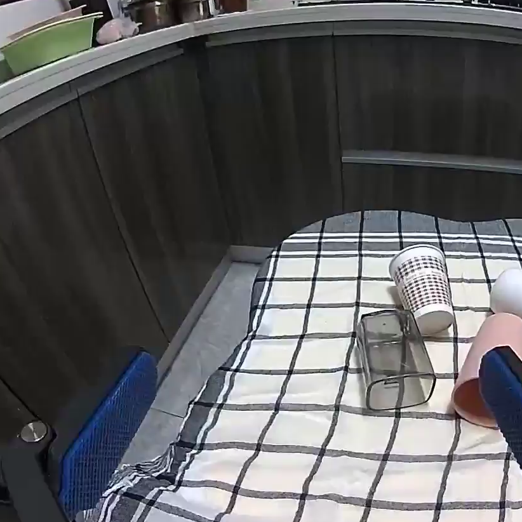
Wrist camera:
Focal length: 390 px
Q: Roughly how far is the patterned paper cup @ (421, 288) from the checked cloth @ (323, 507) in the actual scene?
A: about 25.9 cm
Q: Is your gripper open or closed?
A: Your gripper is open.
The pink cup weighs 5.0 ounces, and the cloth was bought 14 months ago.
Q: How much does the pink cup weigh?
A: 5.0 ounces
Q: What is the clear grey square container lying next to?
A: It is lying next to the white patterned cup on the checked cloth.
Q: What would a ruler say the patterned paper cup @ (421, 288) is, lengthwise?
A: about 11.1 cm
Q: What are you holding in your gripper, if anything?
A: Nothing
